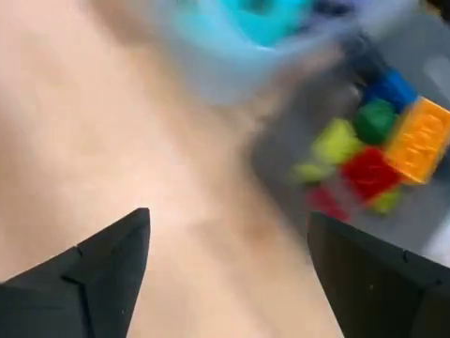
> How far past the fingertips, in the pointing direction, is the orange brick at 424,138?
Around 138 millimetres to go.
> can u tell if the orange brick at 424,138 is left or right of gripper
I'd say right.
